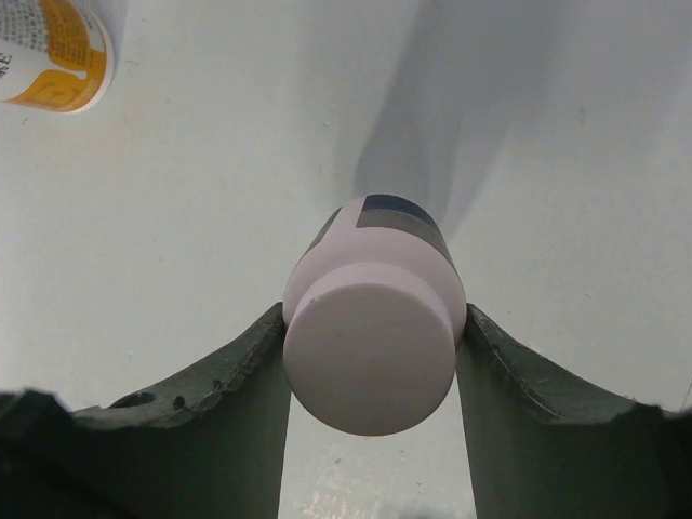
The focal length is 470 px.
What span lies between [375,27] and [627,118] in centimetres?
10.8

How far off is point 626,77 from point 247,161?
0.16 meters

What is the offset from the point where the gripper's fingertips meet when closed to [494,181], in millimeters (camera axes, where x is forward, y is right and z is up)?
(41, 52, 50)

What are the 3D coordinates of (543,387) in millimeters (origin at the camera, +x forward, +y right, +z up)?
(79, 35, -23)

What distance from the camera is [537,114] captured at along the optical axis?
183 millimetres

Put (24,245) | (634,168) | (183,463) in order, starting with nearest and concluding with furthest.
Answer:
1. (183,463)
2. (634,168)
3. (24,245)

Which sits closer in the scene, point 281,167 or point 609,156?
point 609,156

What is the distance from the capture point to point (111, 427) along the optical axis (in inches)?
1.86

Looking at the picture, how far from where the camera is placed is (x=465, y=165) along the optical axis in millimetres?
192

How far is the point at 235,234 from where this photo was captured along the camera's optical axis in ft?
0.72

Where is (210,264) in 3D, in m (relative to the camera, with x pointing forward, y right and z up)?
(0.225, -0.064, -0.002)

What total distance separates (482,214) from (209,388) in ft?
0.47

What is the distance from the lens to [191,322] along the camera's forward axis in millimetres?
232

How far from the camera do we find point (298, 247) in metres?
0.21

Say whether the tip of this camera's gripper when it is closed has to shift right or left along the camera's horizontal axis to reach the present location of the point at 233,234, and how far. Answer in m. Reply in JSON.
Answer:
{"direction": "left", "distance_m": 0.062}

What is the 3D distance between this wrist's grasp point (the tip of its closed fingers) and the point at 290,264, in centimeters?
7.7

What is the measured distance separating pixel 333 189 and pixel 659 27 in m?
0.14

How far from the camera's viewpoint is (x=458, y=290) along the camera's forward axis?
4.78 inches

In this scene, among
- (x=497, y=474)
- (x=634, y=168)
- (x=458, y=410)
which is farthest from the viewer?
(x=458, y=410)

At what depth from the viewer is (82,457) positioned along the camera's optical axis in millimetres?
48

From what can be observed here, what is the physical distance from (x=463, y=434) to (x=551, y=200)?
0.11 meters

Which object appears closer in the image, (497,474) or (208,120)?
(497,474)

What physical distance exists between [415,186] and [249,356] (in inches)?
4.75

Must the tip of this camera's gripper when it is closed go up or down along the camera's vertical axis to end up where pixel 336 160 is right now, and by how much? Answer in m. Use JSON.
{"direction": "up", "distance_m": 0.061}

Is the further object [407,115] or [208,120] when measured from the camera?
[208,120]

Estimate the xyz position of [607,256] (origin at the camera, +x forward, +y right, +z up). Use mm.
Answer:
(184, 108, 1)

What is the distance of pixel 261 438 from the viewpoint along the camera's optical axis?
10.2 cm
